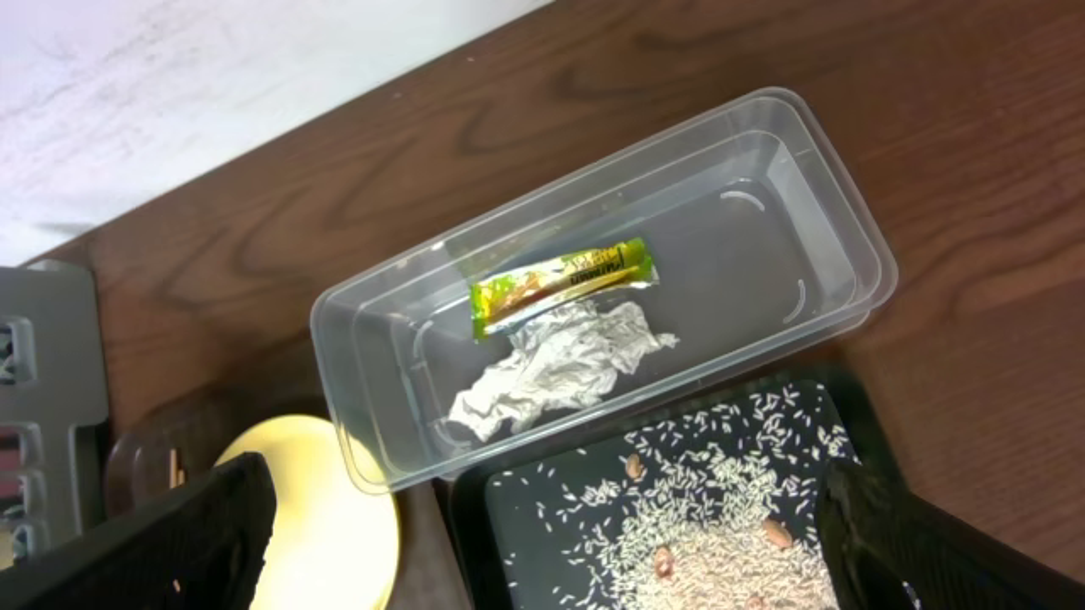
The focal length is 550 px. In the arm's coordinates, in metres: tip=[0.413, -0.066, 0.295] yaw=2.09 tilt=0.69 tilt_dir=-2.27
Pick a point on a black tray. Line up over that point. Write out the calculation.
Black tray: at (480, 524)
Going straight down, the gripper lands at: (660, 442)
Error right in the image: about -0.131 m
Error up in the image: about -0.060 m
Image right, in the arm's axes = (cos(yaw), sin(yaw)) = (cos(2.09), sin(2.09)) = (-0.496, 0.868)
Image up, in the arm's axes = (-sin(yaw), cos(yaw)) = (-0.868, -0.496)
Move = error right * image right + error up * image up = -0.131 * (-0.496, 0.868) + (-0.060) * (-0.868, -0.496) = (0.117, -0.084) m
New position = tip + move = (0.413, -0.066) + (0.117, -0.084) = (0.530, -0.150) m
Length of the move = sqrt(0.117^2 + (-0.084)^2) = 0.144 m
Lined up before the move (within 0.02 m)? 0.144 >= 0.02, so no
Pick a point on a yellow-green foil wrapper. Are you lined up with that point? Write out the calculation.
Yellow-green foil wrapper: at (526, 290)
Going straight down, the gripper lands at: (660, 442)
Error right in the image: about -0.087 m
Error up in the image: about 0.105 m
Image right, in the arm's axes = (cos(yaw), sin(yaw)) = (cos(2.09), sin(2.09)) = (-0.496, 0.868)
Image up, in the arm's axes = (-sin(yaw), cos(yaw)) = (-0.868, -0.496)
Move = error right * image right + error up * image up = -0.087 * (-0.496, 0.868) + 0.105 * (-0.868, -0.496) = (-0.048, -0.128) m
New position = tip + move = (0.413, -0.066) + (-0.048, -0.128) = (0.365, -0.194) m
Length of the move = sqrt((-0.048)^2 + (-0.128)^2) = 0.137 m
Lined up (within 0.02 m)? 0.137 >= 0.02, so no
